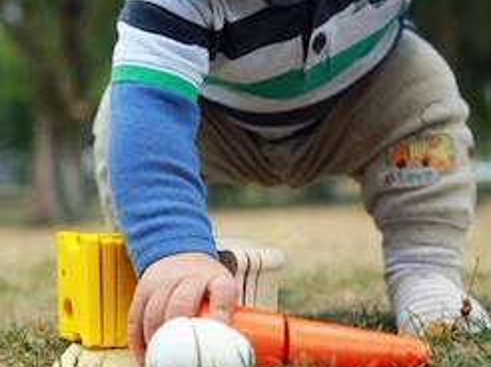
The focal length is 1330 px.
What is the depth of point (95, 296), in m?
0.661
